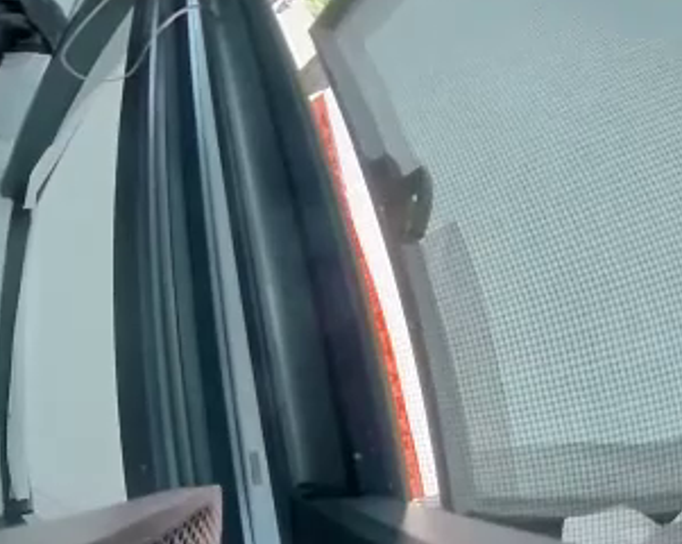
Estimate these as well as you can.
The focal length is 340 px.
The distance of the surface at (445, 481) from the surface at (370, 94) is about 54 centimeters.
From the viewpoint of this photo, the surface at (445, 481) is 34 centimeters away.
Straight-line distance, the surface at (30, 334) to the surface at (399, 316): 80 centimeters.
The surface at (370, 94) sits 53 centimeters from the camera.
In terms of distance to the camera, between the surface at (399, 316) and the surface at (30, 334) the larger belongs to the surface at (30, 334).
